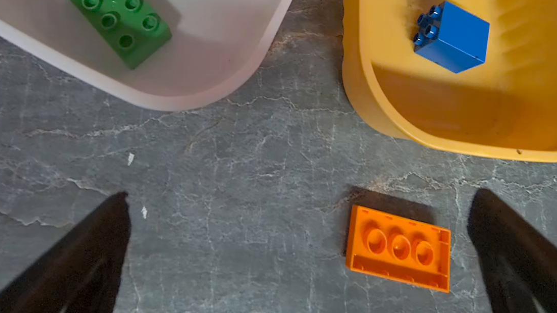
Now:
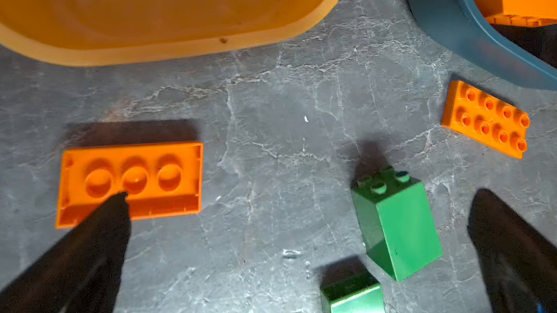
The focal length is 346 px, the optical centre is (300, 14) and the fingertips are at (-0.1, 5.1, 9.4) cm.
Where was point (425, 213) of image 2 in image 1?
out of view
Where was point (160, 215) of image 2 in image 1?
[419, 285]
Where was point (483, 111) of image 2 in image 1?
out of view
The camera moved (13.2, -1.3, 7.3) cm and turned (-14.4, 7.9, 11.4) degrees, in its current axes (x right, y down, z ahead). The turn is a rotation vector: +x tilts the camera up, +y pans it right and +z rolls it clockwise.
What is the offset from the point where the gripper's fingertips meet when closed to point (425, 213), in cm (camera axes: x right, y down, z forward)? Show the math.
In image 1: out of view, so can't triangulate
Estimated depth: about 19.2 cm
Right of the camera: about 7.0 cm
Down from the camera: about 10.4 cm
From the fingertips = (right, down, depth) - fingertips = (7.0, 10.4, 19.2) - (-0.1, 5.1, 9.4) = (7.1, 5.3, 9.8) cm
Would closing now pinch that exact spot? no
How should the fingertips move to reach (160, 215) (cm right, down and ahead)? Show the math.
In image 1: (419, 285)
Lens distortion: small
With the camera's turn undone = (419, 285) rotated by (14.4, -7.9, -11.4) degrees = (390, 140)
Disparity in x = 390 - 160 = 230 px
Pixels from centre = 390 - 300 = 90 px
Depth = (focal length * move right - pixels from centre * move ahead) / disparity = (346 * 13.2 - 90 * 7.3) / 230 = (4567.2 - 657) / 230 = 3910.2 / 230 = 17.0 cm
Right of the camera: about -6.9 cm
Down from the camera: about 9.3 cm
From the fingertips = (right, down, depth) - fingertips = (-6.9, 9.3, 17.0) - (-0.1, 5.1, 9.4) = (-6.8, 4.2, 7.6) cm
Would closing now pinch that exact spot? no
